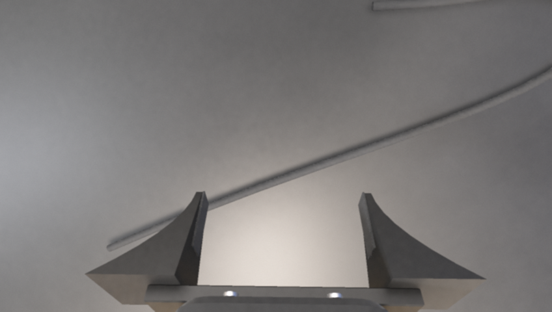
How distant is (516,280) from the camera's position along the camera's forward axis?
27.7 centimetres

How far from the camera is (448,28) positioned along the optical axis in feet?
0.77

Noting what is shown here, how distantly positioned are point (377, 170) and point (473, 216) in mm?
92

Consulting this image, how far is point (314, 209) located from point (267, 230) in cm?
4.4

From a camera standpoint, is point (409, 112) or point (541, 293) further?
point (541, 293)

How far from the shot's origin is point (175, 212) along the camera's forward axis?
0.894 feet

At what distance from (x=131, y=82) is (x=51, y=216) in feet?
0.46

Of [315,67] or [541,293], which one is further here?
[541,293]

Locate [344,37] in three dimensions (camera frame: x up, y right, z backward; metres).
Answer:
(0.090, 0.052, -0.238)

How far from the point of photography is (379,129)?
252mm

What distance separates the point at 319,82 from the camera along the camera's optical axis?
0.25 meters

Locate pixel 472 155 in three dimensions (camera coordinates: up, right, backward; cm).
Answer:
(0.0, 16.0, -25.4)

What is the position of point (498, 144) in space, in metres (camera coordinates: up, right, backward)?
(0.009, 0.179, -0.252)

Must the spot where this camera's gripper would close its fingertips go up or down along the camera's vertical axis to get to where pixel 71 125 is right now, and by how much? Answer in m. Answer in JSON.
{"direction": "up", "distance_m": 0.044}

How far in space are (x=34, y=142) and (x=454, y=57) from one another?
346mm

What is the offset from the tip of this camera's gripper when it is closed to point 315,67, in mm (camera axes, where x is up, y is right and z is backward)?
(88, 27, -99)

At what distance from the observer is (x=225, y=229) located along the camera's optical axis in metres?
0.27

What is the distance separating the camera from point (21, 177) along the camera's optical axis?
270mm

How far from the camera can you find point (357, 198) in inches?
10.43

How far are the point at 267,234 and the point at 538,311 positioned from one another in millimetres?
254

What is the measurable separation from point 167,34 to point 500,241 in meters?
0.33

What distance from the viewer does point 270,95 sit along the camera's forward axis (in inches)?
9.81

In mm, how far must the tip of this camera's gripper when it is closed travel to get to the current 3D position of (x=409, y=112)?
156
